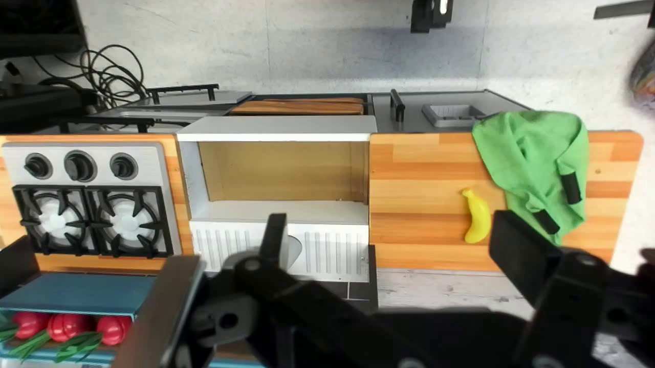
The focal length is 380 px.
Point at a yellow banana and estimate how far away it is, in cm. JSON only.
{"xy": [478, 217], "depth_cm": 58.7}
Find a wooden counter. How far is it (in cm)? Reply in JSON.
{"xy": [419, 179], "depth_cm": 58.8}
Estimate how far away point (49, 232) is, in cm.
68.0
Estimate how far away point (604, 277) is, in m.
0.109
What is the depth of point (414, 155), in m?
0.578
